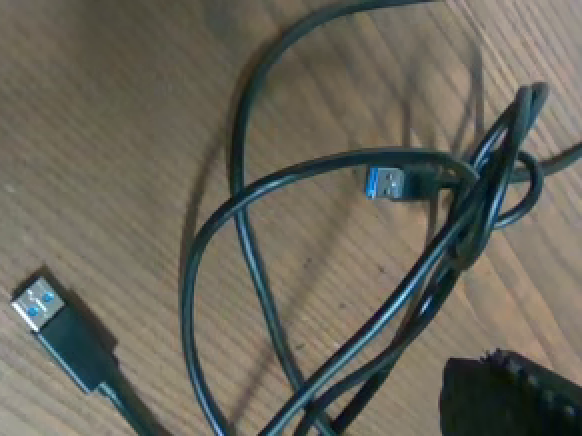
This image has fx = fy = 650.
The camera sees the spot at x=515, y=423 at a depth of 9.0 cm.
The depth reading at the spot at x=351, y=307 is 27.2 cm.
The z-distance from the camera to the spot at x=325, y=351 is 26.8 cm.
